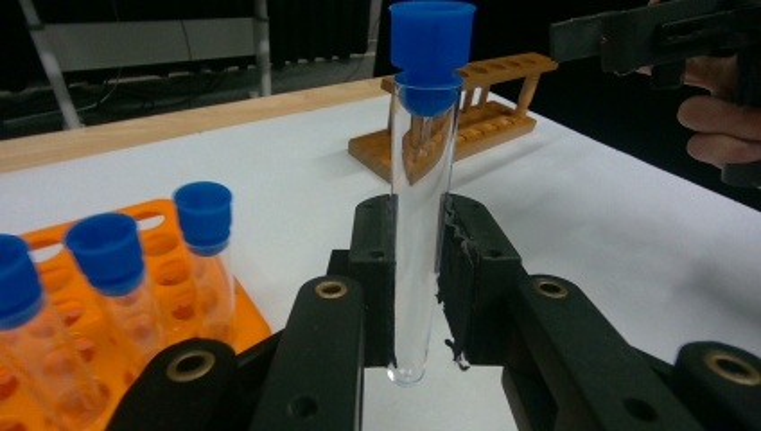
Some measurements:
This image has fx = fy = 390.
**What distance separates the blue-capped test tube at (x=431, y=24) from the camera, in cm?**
Approx. 5.8 centimeters

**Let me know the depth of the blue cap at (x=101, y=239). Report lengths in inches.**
Approx. 3.9 inches

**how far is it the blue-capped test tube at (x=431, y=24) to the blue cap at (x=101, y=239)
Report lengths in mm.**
Approx. 96 millimeters

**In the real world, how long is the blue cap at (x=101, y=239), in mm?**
Approx. 22 millimeters

